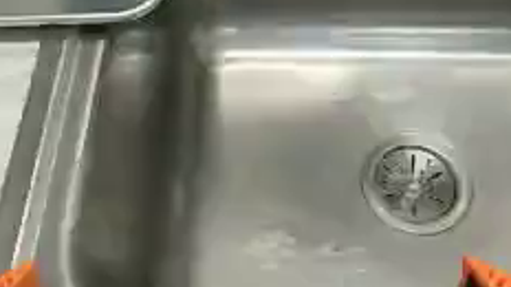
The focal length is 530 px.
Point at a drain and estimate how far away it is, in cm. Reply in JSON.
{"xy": [412, 188], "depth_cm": 52.9}
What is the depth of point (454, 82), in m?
0.580
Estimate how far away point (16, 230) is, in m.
0.307
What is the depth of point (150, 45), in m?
0.426
